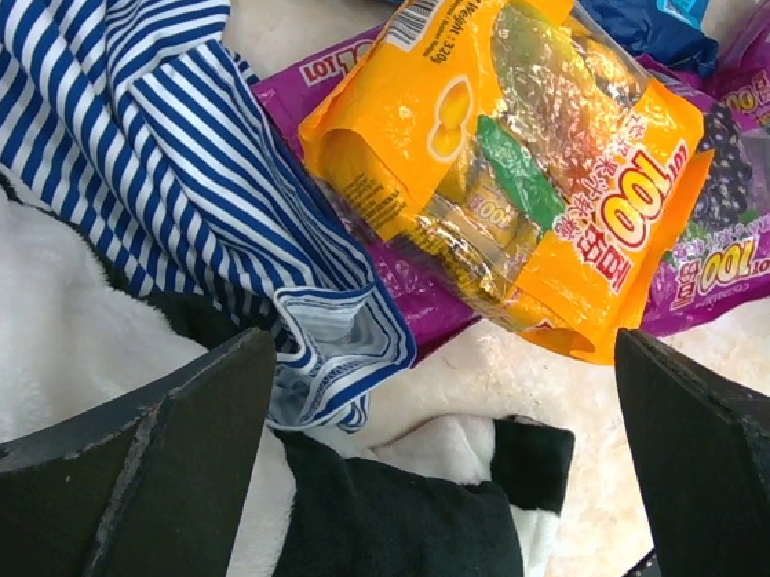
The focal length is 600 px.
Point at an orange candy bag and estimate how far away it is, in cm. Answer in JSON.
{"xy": [500, 142], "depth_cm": 25.3}
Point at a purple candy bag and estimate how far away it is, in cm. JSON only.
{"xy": [294, 91], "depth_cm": 27.9}
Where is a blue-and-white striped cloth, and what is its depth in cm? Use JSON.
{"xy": [46, 33], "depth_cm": 26.2}
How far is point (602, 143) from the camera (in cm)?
26.7
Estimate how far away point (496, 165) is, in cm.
25.3
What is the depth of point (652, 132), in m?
0.273
